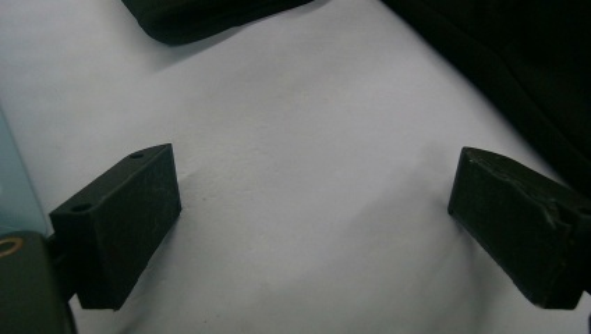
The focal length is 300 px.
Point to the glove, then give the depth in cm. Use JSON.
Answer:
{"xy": [535, 84], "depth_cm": 11.4}

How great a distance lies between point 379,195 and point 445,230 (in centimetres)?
2.3

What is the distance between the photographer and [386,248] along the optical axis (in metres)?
0.095

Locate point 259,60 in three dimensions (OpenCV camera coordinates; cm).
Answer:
(-1.5, -4.4, 12.6)

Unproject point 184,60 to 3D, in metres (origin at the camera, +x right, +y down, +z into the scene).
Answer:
(-0.046, -0.044, 0.125)

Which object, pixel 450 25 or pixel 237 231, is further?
pixel 450 25

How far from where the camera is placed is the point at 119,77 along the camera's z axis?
0.394 ft

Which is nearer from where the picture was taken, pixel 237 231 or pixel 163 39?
pixel 237 231

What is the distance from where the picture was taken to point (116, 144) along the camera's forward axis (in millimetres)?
108

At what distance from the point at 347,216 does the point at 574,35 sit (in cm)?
10.5

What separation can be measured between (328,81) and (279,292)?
0.267 ft

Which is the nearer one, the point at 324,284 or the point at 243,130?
the point at 324,284

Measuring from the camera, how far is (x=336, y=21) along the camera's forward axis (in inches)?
5.40

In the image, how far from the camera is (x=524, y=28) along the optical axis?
117 mm

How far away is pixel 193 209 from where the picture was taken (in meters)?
0.098

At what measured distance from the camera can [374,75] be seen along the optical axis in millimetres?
124

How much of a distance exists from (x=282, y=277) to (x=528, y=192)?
6.6cm

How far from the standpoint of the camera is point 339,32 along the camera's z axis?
0.134 metres
